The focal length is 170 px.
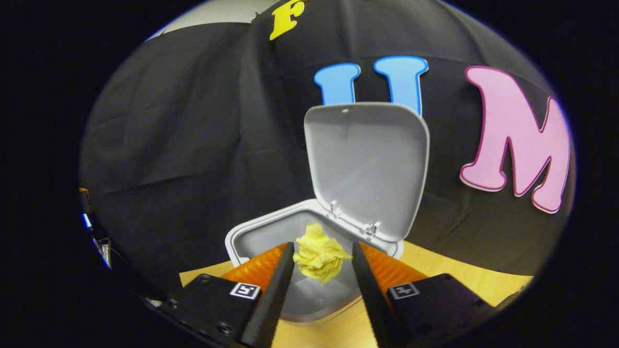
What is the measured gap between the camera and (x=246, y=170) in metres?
0.644

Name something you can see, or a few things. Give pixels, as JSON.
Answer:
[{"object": "crumpled yellow paper", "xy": [317, 253]}]

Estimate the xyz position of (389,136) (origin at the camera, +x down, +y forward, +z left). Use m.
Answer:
(-0.044, 0.150, -0.080)

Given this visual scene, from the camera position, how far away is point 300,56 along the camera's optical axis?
0.400 m

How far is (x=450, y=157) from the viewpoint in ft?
0.848

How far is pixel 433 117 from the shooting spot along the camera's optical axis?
0.258 meters

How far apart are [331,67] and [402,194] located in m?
0.405

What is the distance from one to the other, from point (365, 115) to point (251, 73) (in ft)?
1.870

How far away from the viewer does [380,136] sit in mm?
160

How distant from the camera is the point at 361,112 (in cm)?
16.5

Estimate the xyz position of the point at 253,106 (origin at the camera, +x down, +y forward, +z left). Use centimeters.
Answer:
(-28.9, 56.1, 21.3)

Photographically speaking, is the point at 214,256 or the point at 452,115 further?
the point at 214,256

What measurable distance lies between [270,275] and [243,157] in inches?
23.62

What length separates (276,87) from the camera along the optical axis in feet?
1.839

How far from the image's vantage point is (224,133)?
1.972ft

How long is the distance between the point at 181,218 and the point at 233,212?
0.999ft

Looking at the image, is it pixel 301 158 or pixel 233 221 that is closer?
pixel 301 158

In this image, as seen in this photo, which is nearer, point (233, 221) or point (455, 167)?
point (455, 167)
